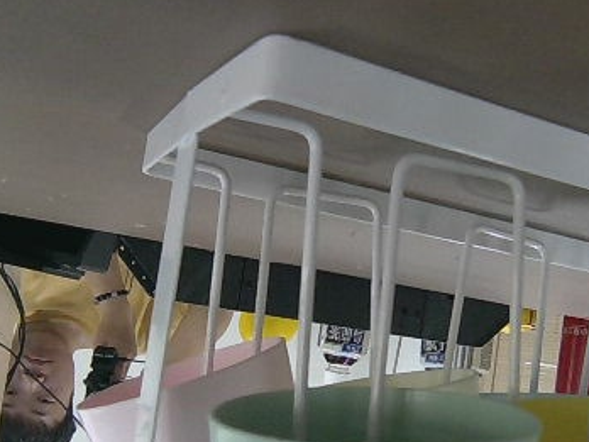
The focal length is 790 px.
Prompt: Okay, the spot at pixel column 496, row 138 versus the spot at pixel column 92, row 83: which one's closer to the camera?
Response: spot at pixel column 496, row 138

Prompt: Okay, the spot at pixel column 193, row 0 versus the spot at pixel column 346, row 180: which one's closer to the camera?
Response: spot at pixel column 193, row 0

Prompt: Find the distance between the spot at pixel column 322, row 93 and the camera. In cm, please.
Response: 17.7

Prompt: How far away does the spot at pixel column 163, row 24 sit from the point where this was shot? In cm, please.
Response: 18.3

Prompt: Guess how far the spot at pixel column 220, row 430 is from the lens. In cm, please.
Response: 16.5

Prompt: How far from the spot at pixel column 220, row 430 is the spot at pixel column 163, row 24? In cm, please.
Response: 9.1

